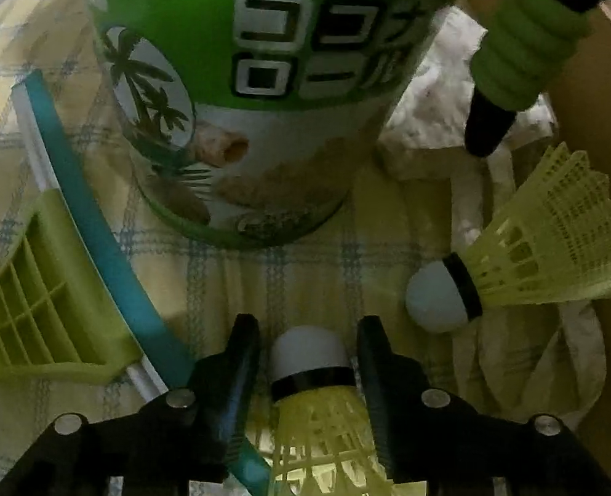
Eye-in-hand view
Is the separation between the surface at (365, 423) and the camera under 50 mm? no
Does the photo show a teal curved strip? yes
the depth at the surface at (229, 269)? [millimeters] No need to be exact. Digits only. 135
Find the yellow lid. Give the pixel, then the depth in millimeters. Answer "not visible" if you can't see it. not visible
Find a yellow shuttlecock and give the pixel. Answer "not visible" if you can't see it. (315, 387)
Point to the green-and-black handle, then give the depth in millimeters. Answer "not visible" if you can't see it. (549, 24), 39 mm
